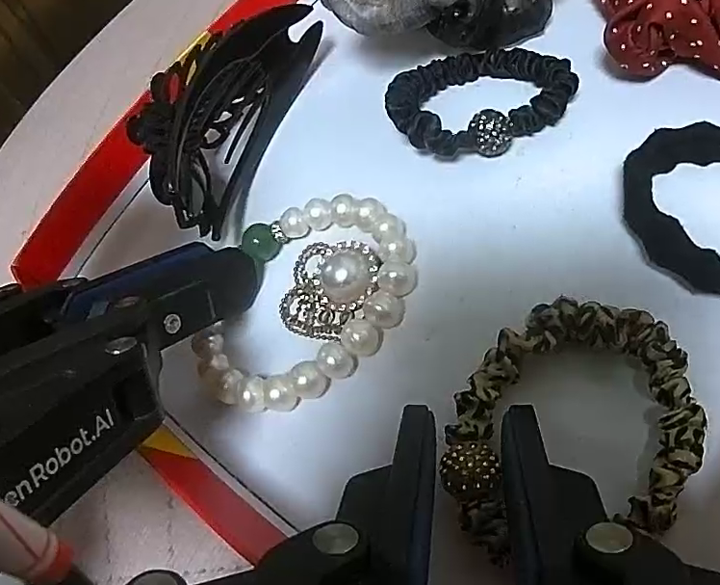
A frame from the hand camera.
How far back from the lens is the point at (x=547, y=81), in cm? Approximately 17.1 cm.
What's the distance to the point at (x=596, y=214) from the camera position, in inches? Approximately 5.8 in.
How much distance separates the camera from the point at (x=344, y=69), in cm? Approximately 22.9 cm.
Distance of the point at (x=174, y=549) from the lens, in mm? Approximately 159 mm.
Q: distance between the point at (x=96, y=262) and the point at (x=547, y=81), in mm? Approximately 195 mm.
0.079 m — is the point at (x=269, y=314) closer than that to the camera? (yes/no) No.
